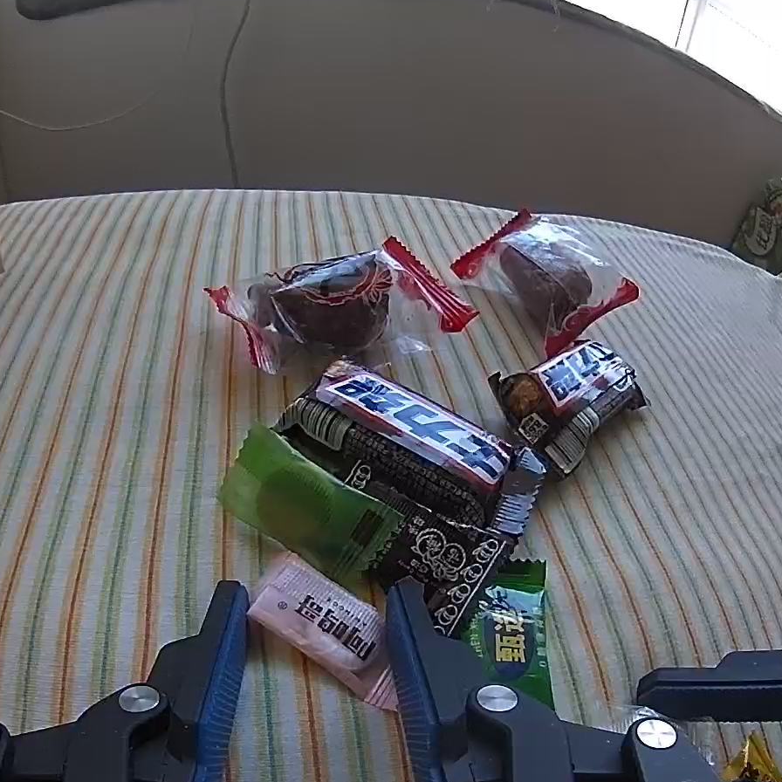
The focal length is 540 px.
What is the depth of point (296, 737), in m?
0.10
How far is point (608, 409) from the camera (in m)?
0.17
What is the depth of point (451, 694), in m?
0.08
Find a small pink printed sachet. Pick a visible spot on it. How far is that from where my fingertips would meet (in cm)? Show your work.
Where the fingertips would meet: pixel (316, 601), depth ≈ 13.1 cm
Small pink printed sachet: pixel (325, 632), depth ≈ 11.6 cm
Forward = object depth - fingertip depth = 11.6 - 13.1 = -1.5 cm
Right of the fingertips ≈ 0.2 cm
Down from the fingertips ≈ 0.4 cm
Total distance = sqrt(forward^2 + right^2 + down^2) = sqrt((-1.5)^2 + 0.2^2 + 0.4^2) = 1.6 cm
